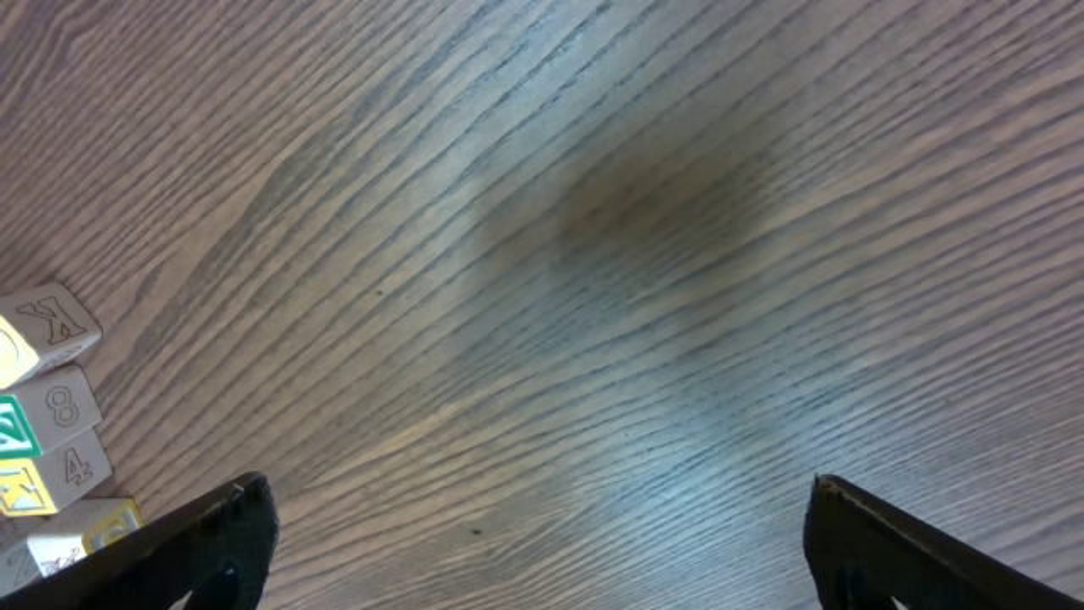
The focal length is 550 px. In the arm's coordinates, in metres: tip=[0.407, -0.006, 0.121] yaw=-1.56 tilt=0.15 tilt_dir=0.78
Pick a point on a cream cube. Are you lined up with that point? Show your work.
Cream cube: at (51, 405)
Going straight down, the gripper lands at: (572, 287)
Offset right in the image: about -0.233 m
Offset up in the image: about -0.059 m
Image right, in the arm's axes = (cos(yaw), sin(yaw)) = (cos(-1.56), sin(-1.56)) = (0.011, -1.000)
Image up, in the arm's axes = (-sin(yaw), cos(yaw)) = (1.000, 0.011)
Move = offset right * image right + offset up * image up = -0.233 * (0.011, -1.000) + (-0.059) * (1.000, 0.011) = (-0.062, 0.232) m
Target = tip + move = (0.407, -0.006) + (-0.062, 0.232) = (0.345, 0.226) m
Distance to move = sqrt((-0.062)^2 + 0.232^2) = 0.240 m
Lined up (within 0.02 m)? 0.240 >= 0.02, so no
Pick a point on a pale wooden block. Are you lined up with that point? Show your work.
Pale wooden block: at (51, 480)
Going straight down, the gripper lands at: (572, 287)
Offset right in the image: about -0.233 m
Offset up in the image: about -0.092 m
Image right, in the arm's axes = (cos(yaw), sin(yaw)) = (cos(-1.56), sin(-1.56)) = (0.011, -1.000)
Image up, in the arm's axes = (-sin(yaw), cos(yaw)) = (1.000, 0.011)
Move = offset right * image right + offset up * image up = -0.233 * (0.011, -1.000) + (-0.092) * (1.000, 0.011) = (-0.095, 0.232) m
Target = tip + move = (0.407, -0.006) + (-0.095, 0.232) = (0.312, 0.226) m
Distance to move = sqrt((-0.095)^2 + 0.232^2) = 0.251 m
Lined up (within 0.02 m)? 0.251 >= 0.02, so no
